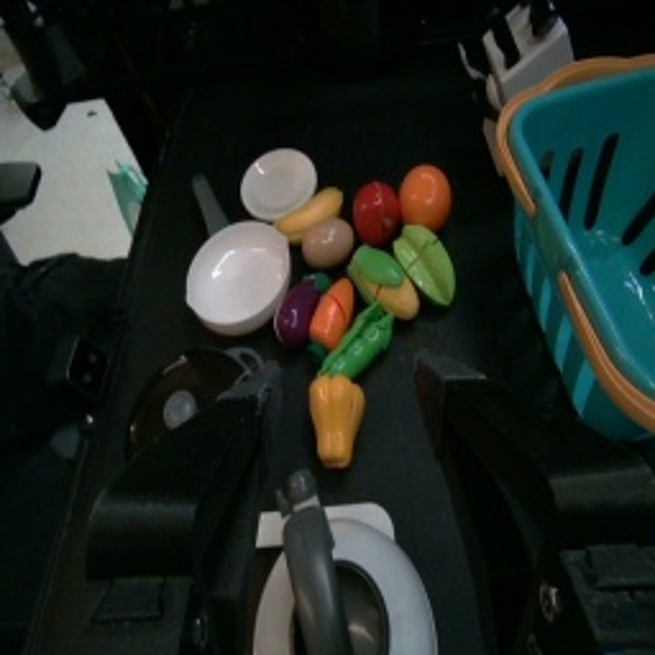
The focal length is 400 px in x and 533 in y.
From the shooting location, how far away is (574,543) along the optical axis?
71mm

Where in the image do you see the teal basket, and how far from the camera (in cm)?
(594, 218), 41.5 cm

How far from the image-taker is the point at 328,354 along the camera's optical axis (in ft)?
1.327

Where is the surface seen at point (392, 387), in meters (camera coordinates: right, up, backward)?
(0.062, -0.046, -0.399)

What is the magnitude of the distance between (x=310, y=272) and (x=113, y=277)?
1.007 feet

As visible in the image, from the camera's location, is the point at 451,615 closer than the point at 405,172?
Yes

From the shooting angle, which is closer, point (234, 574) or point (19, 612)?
point (234, 574)

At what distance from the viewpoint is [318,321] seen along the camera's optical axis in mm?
405

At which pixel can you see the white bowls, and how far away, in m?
(239, 275), 0.458 m

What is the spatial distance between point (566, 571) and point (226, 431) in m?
0.072

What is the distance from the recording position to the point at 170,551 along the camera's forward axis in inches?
2.74

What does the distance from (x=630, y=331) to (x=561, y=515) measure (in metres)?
0.403

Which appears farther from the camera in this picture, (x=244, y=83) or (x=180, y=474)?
(x=244, y=83)

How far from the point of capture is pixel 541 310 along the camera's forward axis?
0.374 meters

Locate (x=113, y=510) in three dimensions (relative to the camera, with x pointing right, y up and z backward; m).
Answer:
(-0.039, -0.025, -0.071)

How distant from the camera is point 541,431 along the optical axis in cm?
8.6

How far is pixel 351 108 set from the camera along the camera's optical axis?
61.6cm

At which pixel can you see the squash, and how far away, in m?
[339,418], 0.348 m

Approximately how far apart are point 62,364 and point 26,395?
0.182 metres

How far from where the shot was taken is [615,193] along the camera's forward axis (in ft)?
1.308
